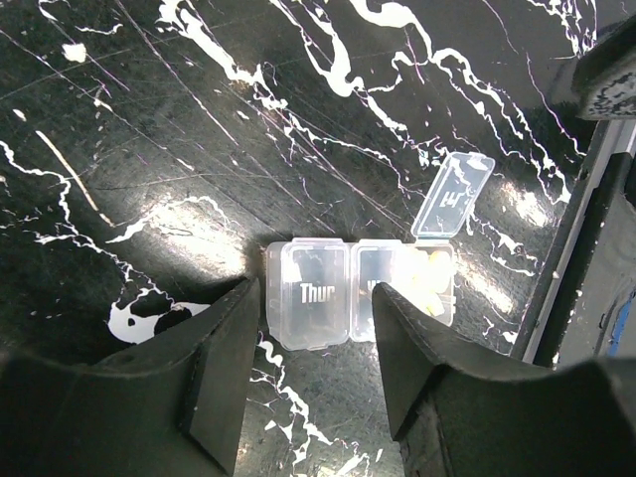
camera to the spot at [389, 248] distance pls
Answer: 0.157m.
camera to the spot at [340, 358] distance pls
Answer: 0.173m.
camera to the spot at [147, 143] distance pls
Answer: 0.134m.
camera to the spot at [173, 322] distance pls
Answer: 0.138m.
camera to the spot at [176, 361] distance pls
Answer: 0.073m.
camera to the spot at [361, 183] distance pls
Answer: 0.177m.
